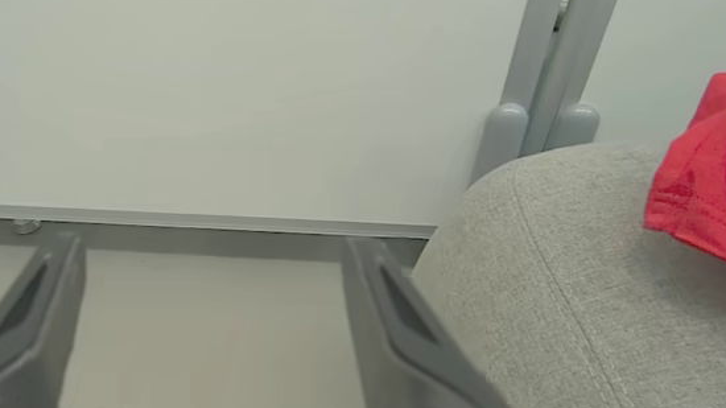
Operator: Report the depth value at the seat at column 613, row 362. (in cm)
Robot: 30.0 cm
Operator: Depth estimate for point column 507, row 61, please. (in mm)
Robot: 699 mm
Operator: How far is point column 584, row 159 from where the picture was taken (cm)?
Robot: 42.8 cm
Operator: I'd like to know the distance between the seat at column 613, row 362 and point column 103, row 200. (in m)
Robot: 0.609 m
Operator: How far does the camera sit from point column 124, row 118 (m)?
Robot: 0.684 m
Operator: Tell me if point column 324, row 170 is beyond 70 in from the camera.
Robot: nope
